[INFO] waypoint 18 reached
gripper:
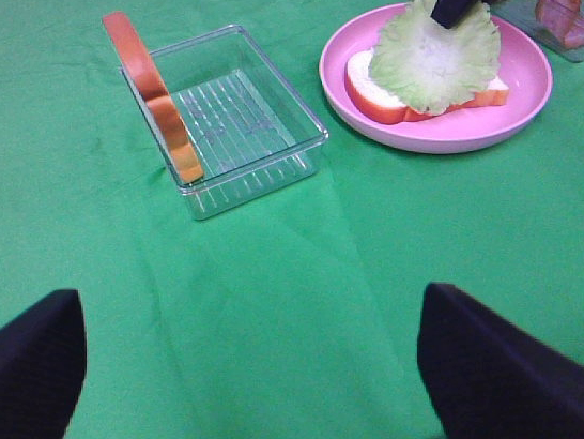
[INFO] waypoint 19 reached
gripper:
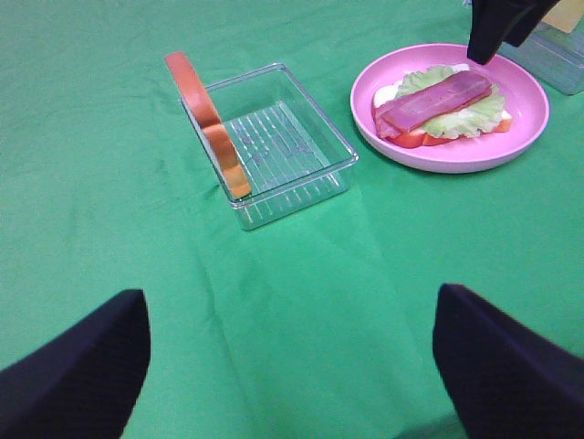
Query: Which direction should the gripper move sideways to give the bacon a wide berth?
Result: left
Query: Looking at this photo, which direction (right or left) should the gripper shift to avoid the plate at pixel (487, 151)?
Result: left
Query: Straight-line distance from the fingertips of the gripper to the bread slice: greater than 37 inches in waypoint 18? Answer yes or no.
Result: no
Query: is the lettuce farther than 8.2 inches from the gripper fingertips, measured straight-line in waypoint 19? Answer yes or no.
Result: yes
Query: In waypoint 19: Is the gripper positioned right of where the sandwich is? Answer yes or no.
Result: no
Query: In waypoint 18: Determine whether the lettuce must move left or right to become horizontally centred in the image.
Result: left
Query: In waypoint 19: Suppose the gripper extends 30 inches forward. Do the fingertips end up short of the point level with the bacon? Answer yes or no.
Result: no
